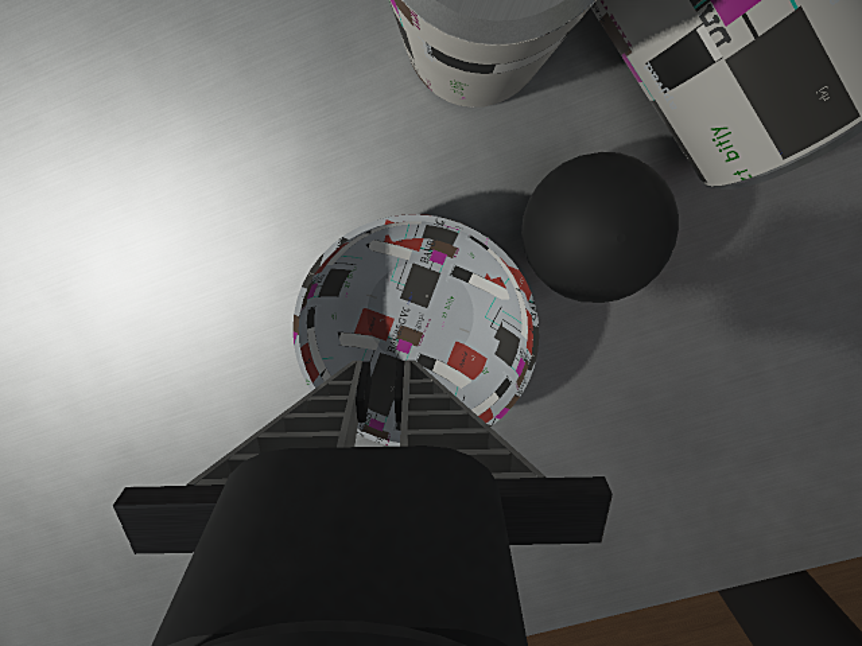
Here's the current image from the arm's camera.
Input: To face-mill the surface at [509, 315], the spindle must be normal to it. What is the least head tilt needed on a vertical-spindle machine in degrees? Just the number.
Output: 55
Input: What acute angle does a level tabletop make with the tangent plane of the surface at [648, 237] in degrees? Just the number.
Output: 21
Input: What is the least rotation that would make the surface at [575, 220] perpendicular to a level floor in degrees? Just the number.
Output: 56
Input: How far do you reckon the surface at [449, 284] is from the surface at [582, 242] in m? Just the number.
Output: 0.08
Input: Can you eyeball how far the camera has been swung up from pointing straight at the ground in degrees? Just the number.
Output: 17
